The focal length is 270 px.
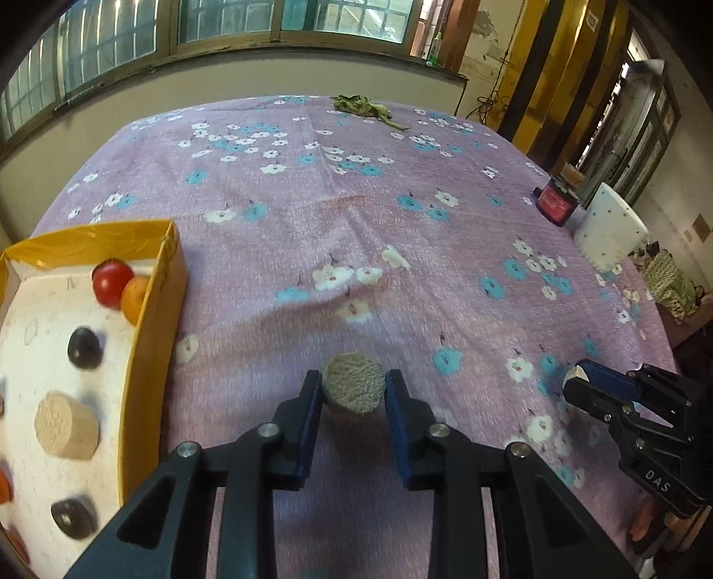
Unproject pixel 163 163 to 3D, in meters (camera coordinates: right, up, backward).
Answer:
(-0.228, 0.174, -0.241)

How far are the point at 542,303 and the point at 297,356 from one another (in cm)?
21.2

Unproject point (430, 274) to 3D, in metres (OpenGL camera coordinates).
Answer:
(0.057, 0.023, -0.193)

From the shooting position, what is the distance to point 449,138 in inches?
16.17

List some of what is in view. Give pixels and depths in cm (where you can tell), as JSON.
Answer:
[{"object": "purple flowered cloth", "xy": [357, 223], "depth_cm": 21.0}, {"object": "yellow box", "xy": [154, 339], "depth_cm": 10.8}, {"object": "tan cylinder", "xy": [67, 426]}, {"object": "red tomato", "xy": [112, 283]}, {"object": "orange fruit", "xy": [136, 299], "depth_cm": 11.7}]

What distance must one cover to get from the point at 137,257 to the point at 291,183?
153 millimetres

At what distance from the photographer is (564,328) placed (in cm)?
19.2

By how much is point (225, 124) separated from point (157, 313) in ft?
1.187

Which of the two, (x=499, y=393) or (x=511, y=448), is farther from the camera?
(x=499, y=393)

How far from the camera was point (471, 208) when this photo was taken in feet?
0.874

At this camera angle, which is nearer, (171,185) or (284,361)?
(284,361)

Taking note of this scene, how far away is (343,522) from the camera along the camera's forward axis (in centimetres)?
9.9

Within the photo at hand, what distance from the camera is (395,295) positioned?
17.6cm

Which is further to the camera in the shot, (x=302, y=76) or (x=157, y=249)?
(x=302, y=76)

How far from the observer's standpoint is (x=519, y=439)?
132mm

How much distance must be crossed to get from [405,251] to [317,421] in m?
0.146

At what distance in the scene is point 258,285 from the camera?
0.167m

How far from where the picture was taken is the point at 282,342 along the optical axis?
5.77 inches
